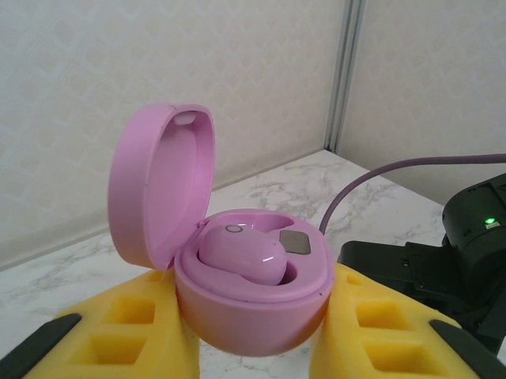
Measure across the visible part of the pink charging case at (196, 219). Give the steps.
True span ≈ 6.4 cm
Edge pixels: (121, 137), (307, 338)
Span in the image = √((307 − 121)² + (338 − 137)²) = 274 px
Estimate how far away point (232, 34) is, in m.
0.583
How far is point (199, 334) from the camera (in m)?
0.074
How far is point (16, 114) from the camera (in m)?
0.434
